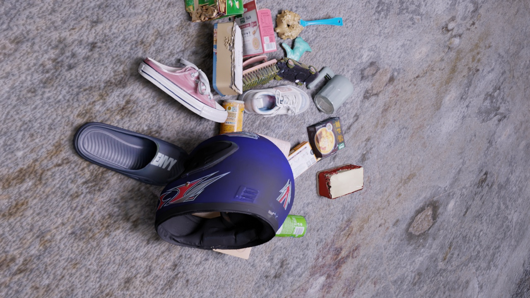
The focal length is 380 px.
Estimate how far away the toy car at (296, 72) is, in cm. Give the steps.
Edges: (276, 64), (318, 74)
Real size across the view ≈ 12.5 cm
Apparent size = √((318 - 276)² + (74 - 64)²) = 43 px
Depth = focal length · real size / apparent size = 380 · 12.5 / 43 = 110.5 cm
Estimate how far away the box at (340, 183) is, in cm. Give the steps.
Edges: (316, 187), (363, 175)
Real size across the view ≈ 16.0 cm
Apparent size = √((363 - 316)² + (187 - 175)²) = 49 px
Depth = focal length · real size / apparent size = 380 · 16.0 / 49 = 124.1 cm
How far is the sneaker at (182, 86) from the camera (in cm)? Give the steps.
Edges: (145, 57), (227, 115)
Real size across the view ≈ 23.7 cm
Apparent size = √((227 - 145)² + (115 - 57)²) = 100 px
Depth = focal length · real size / apparent size = 380 · 23.7 / 100 = 90.1 cm
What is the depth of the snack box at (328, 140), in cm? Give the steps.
Edges: (309, 144), (342, 130)
Real size across the view ≈ 11.2 cm
Apparent size = √((342 - 309)² + (144 - 130)²) = 36 px
Depth = focal length · real size / apparent size = 380 · 11.2 / 36 = 118.2 cm
